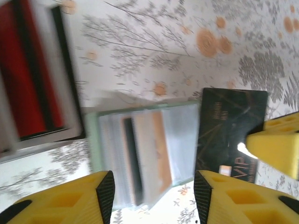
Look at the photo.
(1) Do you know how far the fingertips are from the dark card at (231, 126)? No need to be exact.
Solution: 4 inches
